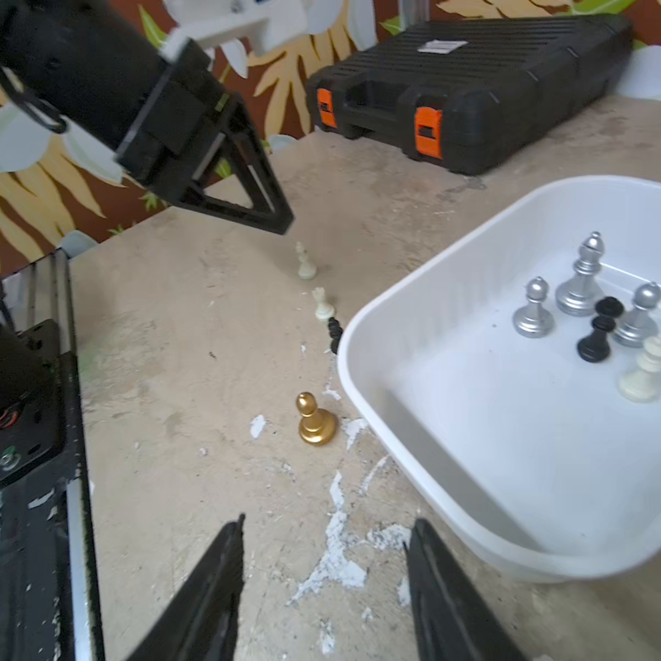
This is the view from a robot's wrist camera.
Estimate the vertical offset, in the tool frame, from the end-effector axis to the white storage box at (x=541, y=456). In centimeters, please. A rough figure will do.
It's 7 cm down in the gripper's frame.

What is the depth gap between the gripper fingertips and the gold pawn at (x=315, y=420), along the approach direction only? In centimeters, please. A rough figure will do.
Approximately 13 cm.

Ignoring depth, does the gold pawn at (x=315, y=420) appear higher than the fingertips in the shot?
Yes.

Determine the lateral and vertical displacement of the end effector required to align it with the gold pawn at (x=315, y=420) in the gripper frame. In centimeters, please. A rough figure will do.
Go 1 cm left and 7 cm down.

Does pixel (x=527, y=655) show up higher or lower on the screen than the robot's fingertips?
In the photo, pixel (x=527, y=655) appears lower than the robot's fingertips.

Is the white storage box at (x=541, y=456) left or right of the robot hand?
That's right.

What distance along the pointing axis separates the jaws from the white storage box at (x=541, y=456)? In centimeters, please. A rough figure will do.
Something like 10 cm.

